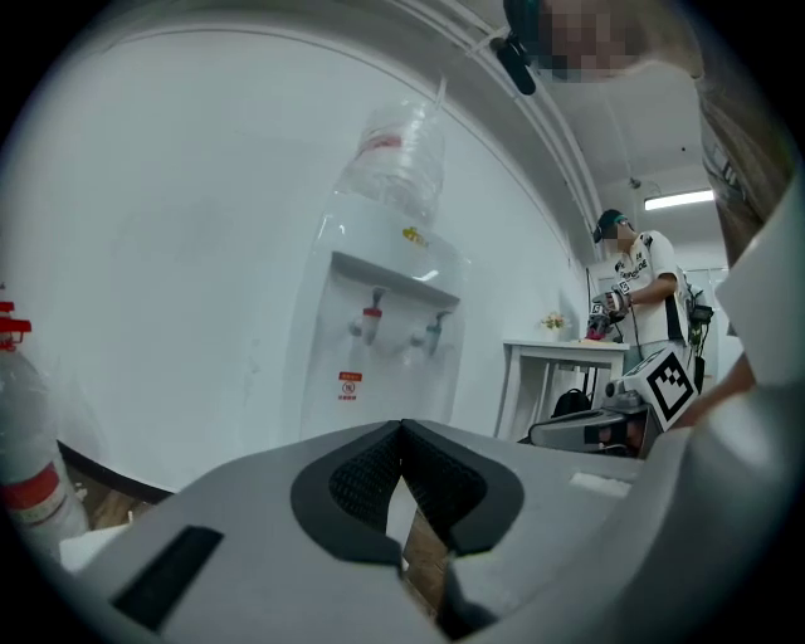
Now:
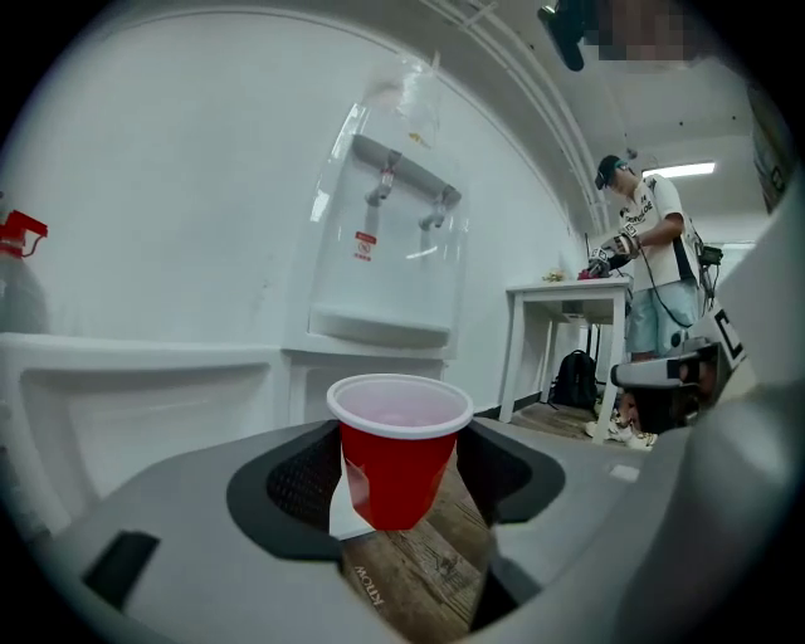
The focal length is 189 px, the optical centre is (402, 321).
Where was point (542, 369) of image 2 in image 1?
[537, 411]
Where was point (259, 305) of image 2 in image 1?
[251, 390]
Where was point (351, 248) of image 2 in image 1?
[335, 390]
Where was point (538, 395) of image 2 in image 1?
hidden
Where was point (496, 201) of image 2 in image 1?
[497, 248]
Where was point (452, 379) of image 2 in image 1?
hidden
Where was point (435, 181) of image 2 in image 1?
[430, 291]
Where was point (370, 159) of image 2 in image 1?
[355, 274]
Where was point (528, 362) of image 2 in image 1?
[524, 407]
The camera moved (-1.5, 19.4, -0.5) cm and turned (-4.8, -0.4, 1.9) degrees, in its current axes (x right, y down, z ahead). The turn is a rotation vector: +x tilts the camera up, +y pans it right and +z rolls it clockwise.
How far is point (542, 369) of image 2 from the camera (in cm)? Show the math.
Same point in image 1: (537, 411)
Lens distortion: too large to triangulate
Depth ≈ 136.5 cm
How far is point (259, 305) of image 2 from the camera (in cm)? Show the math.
Same point in image 1: (251, 390)
Lens distortion: too large to triangulate
Depth ≈ 40.7 cm
